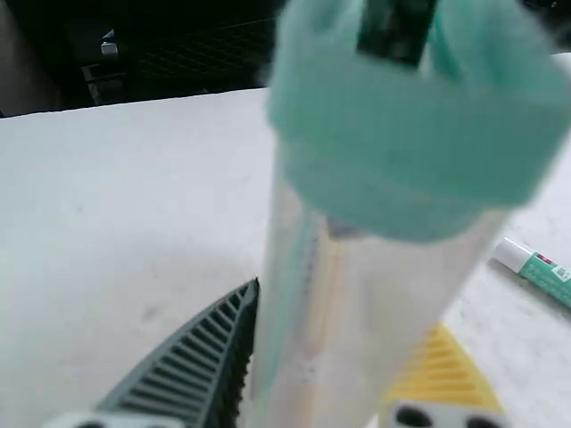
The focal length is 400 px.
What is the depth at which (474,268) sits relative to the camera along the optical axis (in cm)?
28.6

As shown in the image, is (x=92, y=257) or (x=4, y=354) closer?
(x=4, y=354)

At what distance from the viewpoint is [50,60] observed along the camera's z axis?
1.323 m

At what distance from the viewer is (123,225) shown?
316mm

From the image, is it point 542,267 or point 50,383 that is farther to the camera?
point 542,267

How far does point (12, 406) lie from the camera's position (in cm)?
21.9

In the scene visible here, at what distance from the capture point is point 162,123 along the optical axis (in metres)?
0.414

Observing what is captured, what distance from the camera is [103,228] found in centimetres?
31.3

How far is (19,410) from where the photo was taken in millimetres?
217

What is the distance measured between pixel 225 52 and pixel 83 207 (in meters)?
0.514

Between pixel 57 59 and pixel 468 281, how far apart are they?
4.958 ft

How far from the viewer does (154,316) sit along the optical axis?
26.1 centimetres

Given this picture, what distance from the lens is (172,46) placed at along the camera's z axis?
2.374 ft

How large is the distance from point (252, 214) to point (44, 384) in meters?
0.177

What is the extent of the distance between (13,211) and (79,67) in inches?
54.17

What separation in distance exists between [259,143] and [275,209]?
0.098m

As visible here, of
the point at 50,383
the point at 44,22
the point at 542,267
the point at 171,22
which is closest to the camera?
the point at 50,383

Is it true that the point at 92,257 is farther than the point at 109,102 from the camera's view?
No

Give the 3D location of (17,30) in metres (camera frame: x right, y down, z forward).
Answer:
(-0.732, -0.504, 1.095)

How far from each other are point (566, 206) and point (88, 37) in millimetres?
1550

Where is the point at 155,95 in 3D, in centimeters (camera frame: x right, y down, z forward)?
(-24.8, -22.9, 77.4)

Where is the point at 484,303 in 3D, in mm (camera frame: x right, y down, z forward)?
(134, 60, 273)

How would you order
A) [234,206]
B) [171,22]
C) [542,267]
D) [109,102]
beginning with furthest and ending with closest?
1. [109,102]
2. [171,22]
3. [234,206]
4. [542,267]
